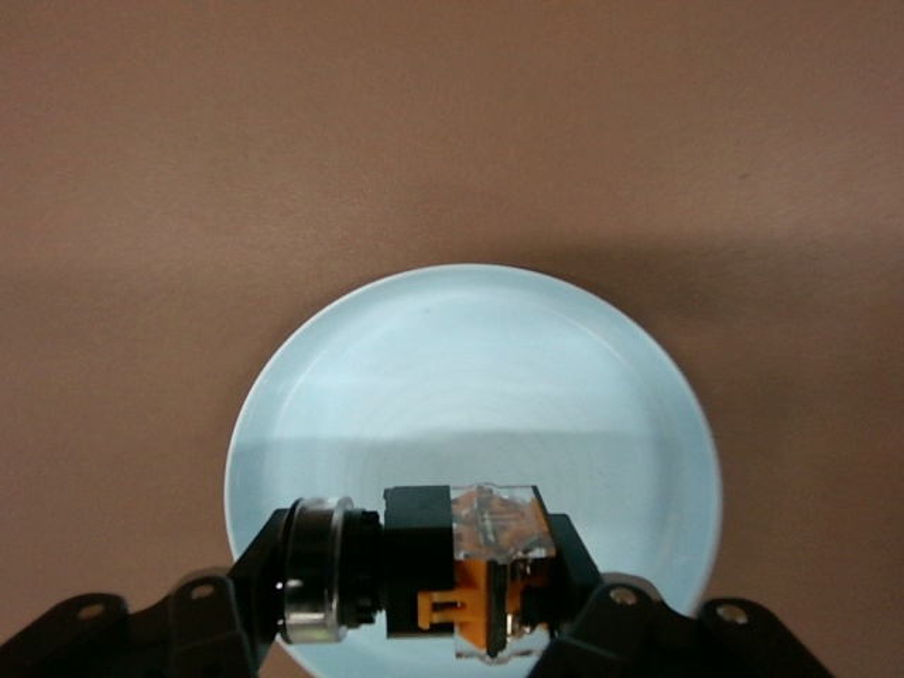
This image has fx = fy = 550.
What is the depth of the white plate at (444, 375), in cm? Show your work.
Physical span ≈ 17.3 cm
Edges: (249, 395), (715, 455)
Span in the image = sqrt((715 - 249)^2 + (455 - 395)^2) = 470 px
Depth = focal length * physical span / span in the image = 550 * 17.3 / 470 = 20.2 cm
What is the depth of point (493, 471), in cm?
21.6
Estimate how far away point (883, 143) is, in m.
0.200
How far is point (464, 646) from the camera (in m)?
0.123
